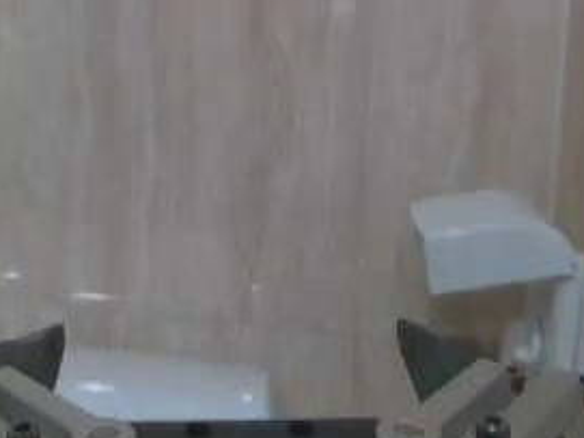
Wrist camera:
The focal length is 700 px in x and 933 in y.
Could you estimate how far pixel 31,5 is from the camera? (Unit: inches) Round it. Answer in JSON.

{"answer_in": 26}

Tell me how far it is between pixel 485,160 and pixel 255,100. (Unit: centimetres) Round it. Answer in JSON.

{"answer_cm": 23}

